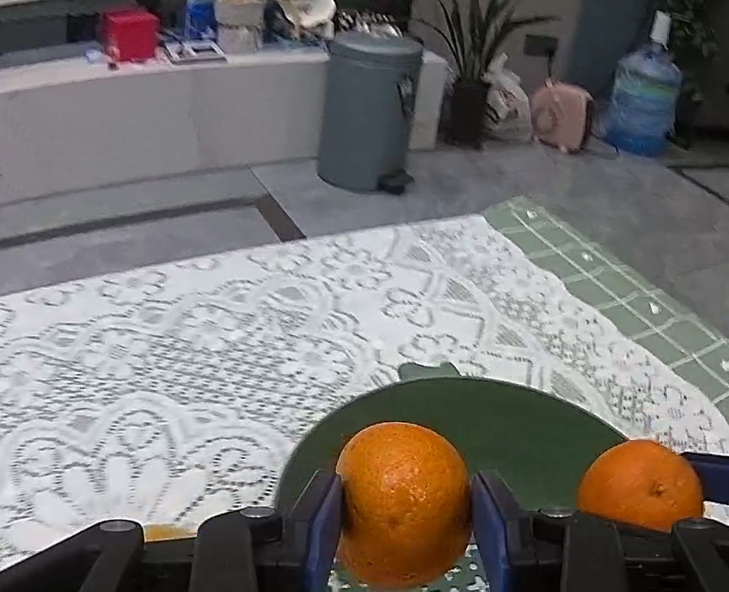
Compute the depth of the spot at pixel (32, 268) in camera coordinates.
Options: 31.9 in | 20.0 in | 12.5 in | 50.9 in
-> 50.9 in
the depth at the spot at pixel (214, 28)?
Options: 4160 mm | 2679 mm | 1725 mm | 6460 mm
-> 1725 mm
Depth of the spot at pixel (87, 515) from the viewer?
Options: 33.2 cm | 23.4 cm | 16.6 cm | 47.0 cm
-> 33.2 cm
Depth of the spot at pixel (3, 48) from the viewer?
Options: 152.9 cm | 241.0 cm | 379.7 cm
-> 152.9 cm
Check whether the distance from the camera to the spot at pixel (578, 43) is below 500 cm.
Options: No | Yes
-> Yes
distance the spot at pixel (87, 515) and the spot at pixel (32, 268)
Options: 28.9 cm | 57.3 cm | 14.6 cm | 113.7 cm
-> 113.7 cm
